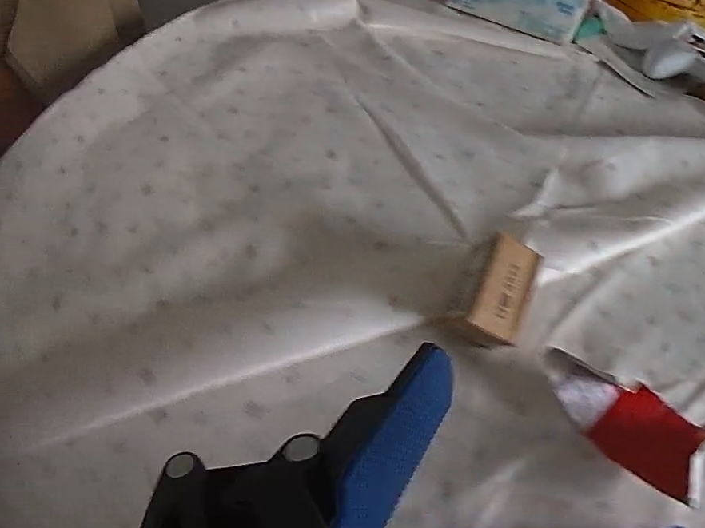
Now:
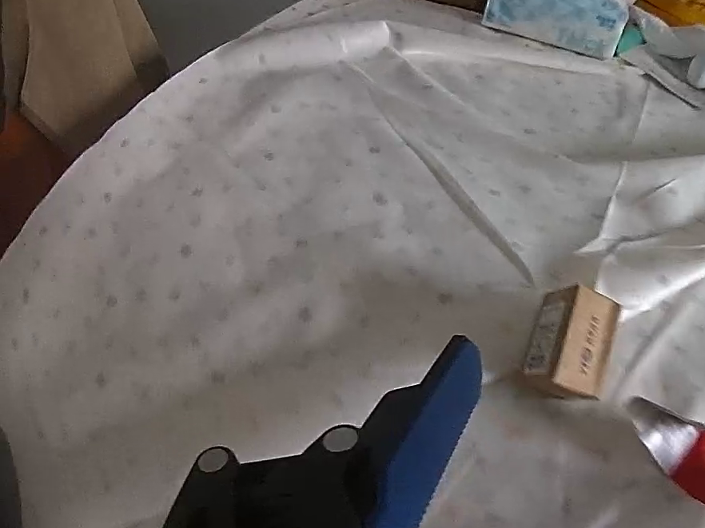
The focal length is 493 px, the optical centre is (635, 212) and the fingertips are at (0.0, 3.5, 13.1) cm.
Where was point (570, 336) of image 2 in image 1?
[489, 280]
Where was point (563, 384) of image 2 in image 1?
[478, 326]
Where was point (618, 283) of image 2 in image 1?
[547, 244]
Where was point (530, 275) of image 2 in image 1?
[464, 232]
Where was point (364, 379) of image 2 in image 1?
[295, 309]
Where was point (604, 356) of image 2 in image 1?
[523, 304]
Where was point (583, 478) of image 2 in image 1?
[496, 425]
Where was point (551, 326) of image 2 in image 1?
[473, 272]
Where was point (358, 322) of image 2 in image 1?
[298, 262]
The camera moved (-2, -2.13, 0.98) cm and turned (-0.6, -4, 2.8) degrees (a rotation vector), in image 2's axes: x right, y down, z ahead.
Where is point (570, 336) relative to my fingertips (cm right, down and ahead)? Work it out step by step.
Same point in image 1: (489, 280)
Lens distortion: small
Without the rotation = (489, 280) rotated by (0.6, 4, -2.8) degrees = (529, 280)
Parallax in y = 280 - 336 = -56 px
Pixels from centre = 280 - 212 = 68 px
Depth = (focal length * move down - pixels from centre * move ahead) / parallax = (493 * (-2.13) - 68 * 0.98) / (-56) = (-1050.09 - 66.64) / (-56) = -1116.73 / (-56) = 19.9 cm
Right of the camera ~ -2.7 cm
Down from the camera ~ 5.2 cm
Offset = (right, down, depth) - fingertips = (-2.7, 5.2, 19.9) - (0.0, 3.5, 13.1) = (-2.7, 1.7, 6.8) cm
If I closed now, would that point be between the fingertips? no
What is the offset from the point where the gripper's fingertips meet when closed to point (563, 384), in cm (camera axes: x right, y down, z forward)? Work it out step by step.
Same point in image 1: (478, 326)
Lens distortion: small
Without the rotation = (478, 326) rotated by (0.6, 4, -2.8) degrees = (521, 325)
Parallax in y = 325 - 384 = -59 px
Pixels from centre = 325 - 212 = 113 px
Depth = (focal length * move down - pixels from centre * move ahead) / parallax = (493 * (-2.13) - 113 * 0.98) / (-59) = (-1050.09 - 110.74) / (-59) = -1160.83 / (-59) = 19.7 cm
Right of the camera ~ -3.1 cm
Down from the camera ~ 7.3 cm
Offset = (right, down, depth) - fingertips = (-3.1, 7.3, 19.7) - (0.0, 3.5, 13.1) = (-3.1, 3.8, 6.6) cm
If I closed now, would that point be between the fingertips? no
